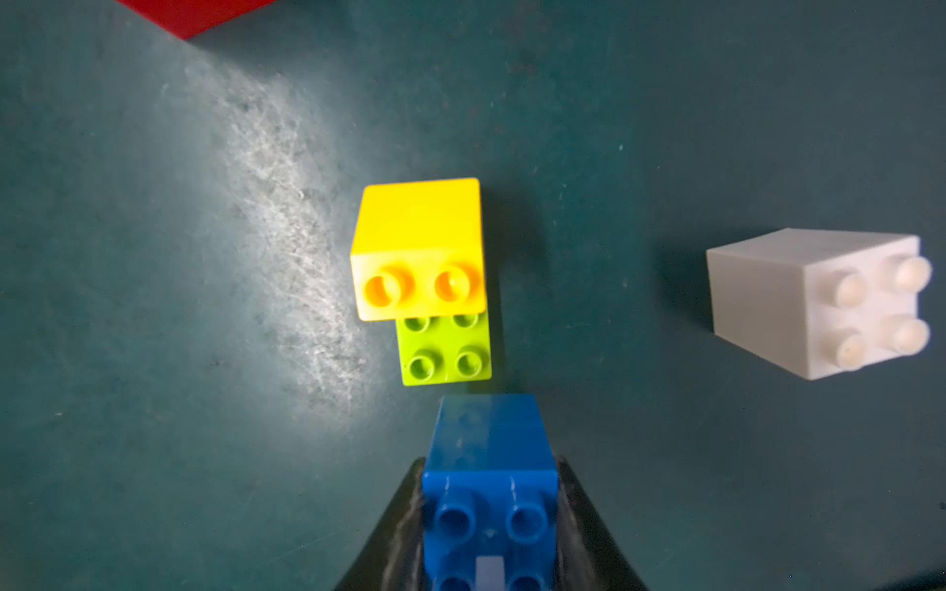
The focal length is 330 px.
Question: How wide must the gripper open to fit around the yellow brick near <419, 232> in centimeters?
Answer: 3.1 centimetres

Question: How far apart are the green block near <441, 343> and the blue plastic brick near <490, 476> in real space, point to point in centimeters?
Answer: 4.3 centimetres

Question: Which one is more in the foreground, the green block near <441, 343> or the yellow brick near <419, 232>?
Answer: the yellow brick

